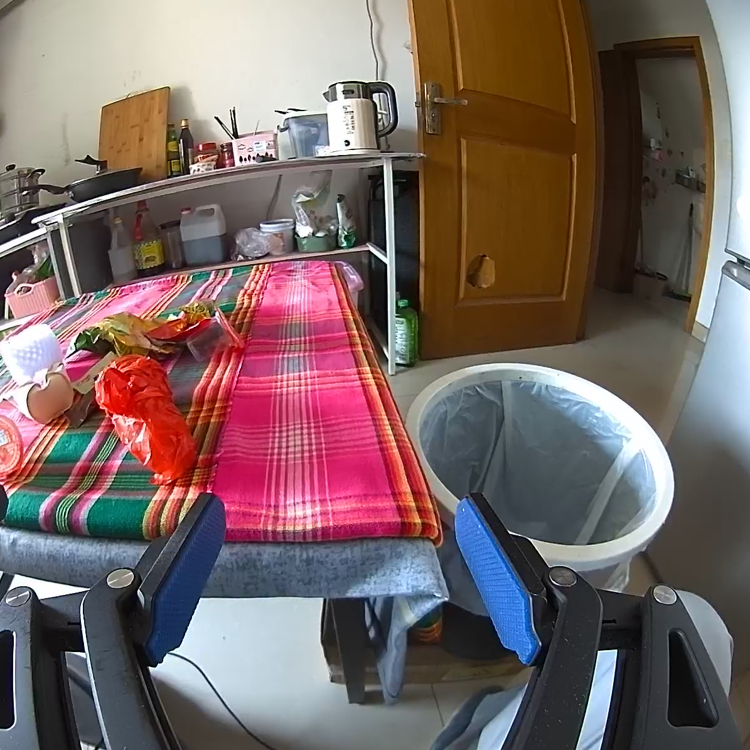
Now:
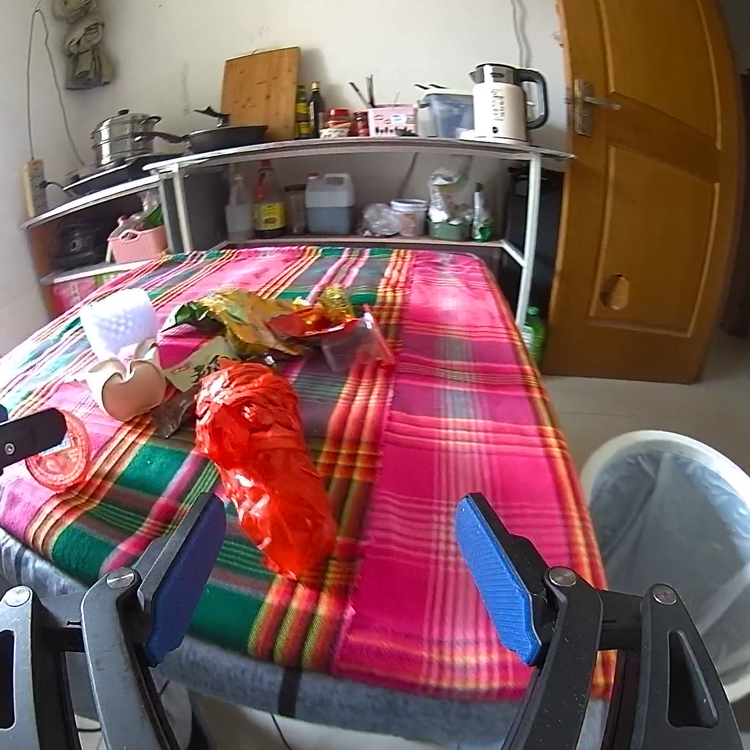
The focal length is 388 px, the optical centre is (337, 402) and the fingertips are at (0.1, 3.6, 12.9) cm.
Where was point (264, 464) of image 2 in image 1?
[141, 408]
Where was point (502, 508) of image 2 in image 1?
[323, 421]
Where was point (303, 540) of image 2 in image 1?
[171, 452]
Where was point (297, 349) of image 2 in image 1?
[169, 349]
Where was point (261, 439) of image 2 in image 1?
[139, 395]
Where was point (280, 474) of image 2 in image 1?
[152, 412]
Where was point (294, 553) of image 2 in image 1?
[166, 462]
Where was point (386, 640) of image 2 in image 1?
[234, 507]
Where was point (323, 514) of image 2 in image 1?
[182, 432]
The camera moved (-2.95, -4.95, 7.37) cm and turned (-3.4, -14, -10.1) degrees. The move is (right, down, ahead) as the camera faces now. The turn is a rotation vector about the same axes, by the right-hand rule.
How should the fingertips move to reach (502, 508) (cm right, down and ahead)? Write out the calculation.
Same point in image 1: (323, 421)
Lens distortion: too large to triangulate
Depth: about 16.9 cm
Right of the camera: about 7.9 cm
Down from the camera: about 5.1 cm
From the fingertips = (right, down, depth) - fingertips = (7.9, 5.1, 16.9) - (0.1, 3.6, 12.9) = (7.8, 1.5, 4.0) cm
Between the fingers? no
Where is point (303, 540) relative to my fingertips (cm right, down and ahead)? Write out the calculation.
Same point in image 1: (171, 452)
Lens distortion: small
With the camera's turn undone = (171, 452) rotated by (3.4, 14, 10.1) degrees = (271, 406)
Shift in y = 406 - 540 = -134 px
Pixels from centre = 406 - 402 = 4 px
Depth = (focal length * move down - pixels from centre * move ahead) / shift = (388 * (-4.95) - 4 * 7.37) / (-134) = (-1920.6 - 29.48) / (-134) = -1950.08 / (-134) = 14.6 cm
Right of the camera: about -1.3 cm
Down from the camera: about 5.4 cm
From the fingertips = (right, down, depth) - fingertips = (-1.3, 5.4, 14.6) - (0.1, 3.6, 12.9) = (-1.4, 1.8, 1.7) cm
Between the fingers? no
